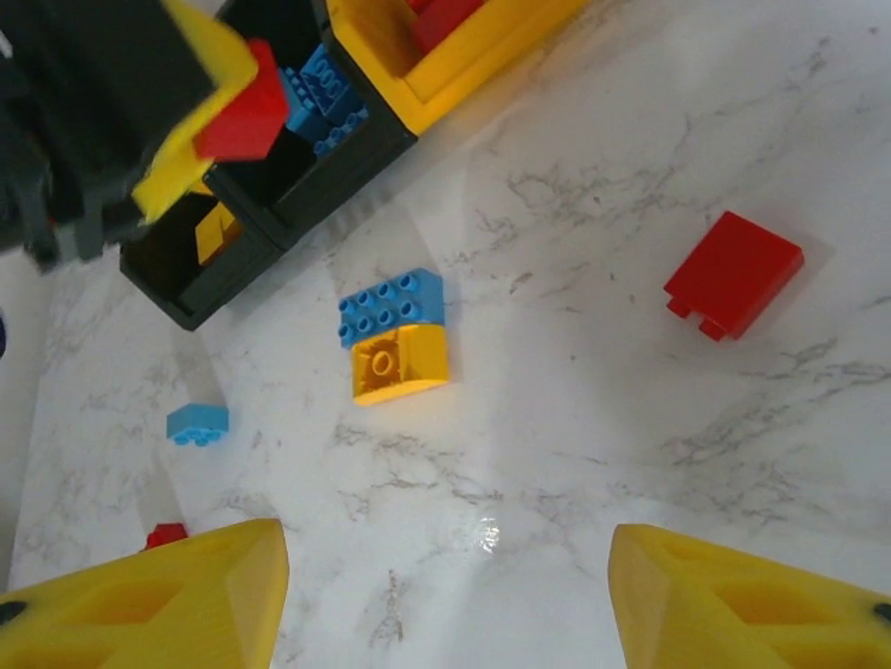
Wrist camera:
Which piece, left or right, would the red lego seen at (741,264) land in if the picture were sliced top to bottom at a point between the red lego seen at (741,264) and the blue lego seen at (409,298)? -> right
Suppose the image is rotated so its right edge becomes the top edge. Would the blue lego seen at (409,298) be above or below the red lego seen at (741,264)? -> below
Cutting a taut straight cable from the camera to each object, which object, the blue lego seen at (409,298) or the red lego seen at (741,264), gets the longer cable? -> the blue lego
